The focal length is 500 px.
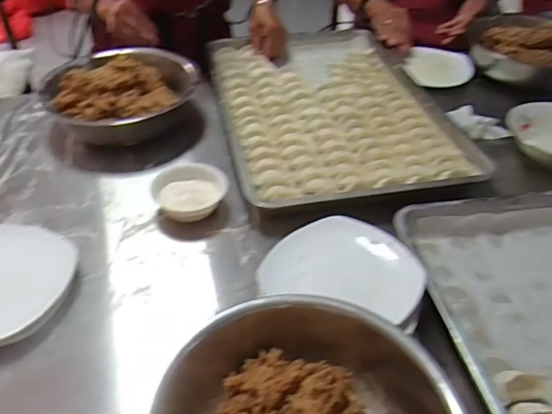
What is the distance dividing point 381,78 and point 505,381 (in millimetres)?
664

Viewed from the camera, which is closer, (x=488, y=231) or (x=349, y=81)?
(x=488, y=231)

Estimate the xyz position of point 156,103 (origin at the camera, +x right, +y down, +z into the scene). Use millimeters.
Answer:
(-203, -175, 843)

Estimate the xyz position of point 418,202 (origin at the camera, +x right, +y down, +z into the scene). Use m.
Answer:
(0.197, -0.006, 0.706)

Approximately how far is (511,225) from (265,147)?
0.39 m

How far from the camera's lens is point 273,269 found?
631 mm

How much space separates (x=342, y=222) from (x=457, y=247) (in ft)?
0.57

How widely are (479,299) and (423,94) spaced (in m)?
0.46

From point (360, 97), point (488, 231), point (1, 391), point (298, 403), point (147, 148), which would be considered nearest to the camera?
point (298, 403)

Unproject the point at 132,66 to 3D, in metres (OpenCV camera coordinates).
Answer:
(-0.248, -0.242, 0.858)

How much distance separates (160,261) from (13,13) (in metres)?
2.36

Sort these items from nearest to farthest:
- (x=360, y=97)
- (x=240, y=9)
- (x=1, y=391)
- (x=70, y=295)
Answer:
(x=1, y=391) → (x=70, y=295) → (x=360, y=97) → (x=240, y=9)

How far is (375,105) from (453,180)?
240 millimetres

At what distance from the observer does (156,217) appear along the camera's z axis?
754 millimetres

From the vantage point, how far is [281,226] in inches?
29.85

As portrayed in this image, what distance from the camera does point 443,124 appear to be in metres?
0.89

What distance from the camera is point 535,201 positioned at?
0.71 metres

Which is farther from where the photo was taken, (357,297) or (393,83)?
(393,83)

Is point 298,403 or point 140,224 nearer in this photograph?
point 298,403

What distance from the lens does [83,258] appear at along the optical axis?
67.1 cm

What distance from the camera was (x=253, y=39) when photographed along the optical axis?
3.513ft

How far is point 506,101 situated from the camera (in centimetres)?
101.3

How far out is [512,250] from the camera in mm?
705
